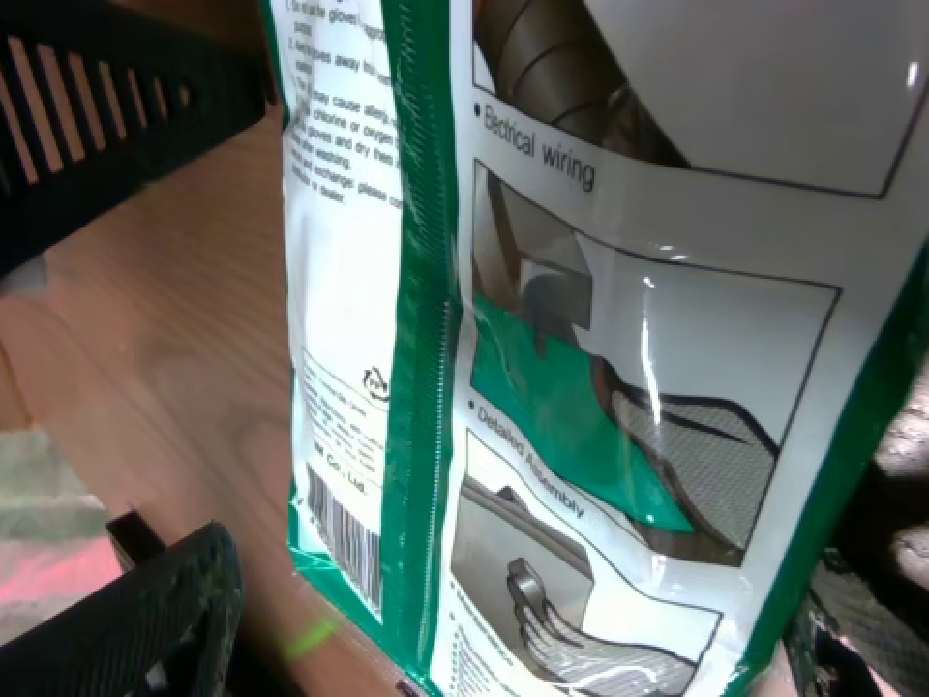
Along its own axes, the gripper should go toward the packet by 1.8 centimeters to the right and 5.5 centimeters up.
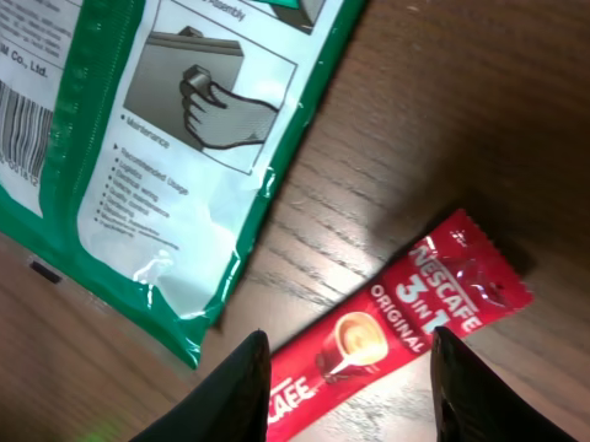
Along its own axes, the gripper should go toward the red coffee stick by 3.2 centimeters to the right and 0.3 centimeters up.
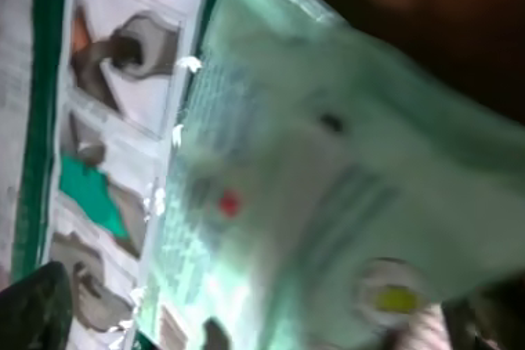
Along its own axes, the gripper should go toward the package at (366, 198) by 2.0 centimeters to the right and 3.0 centimeters up.
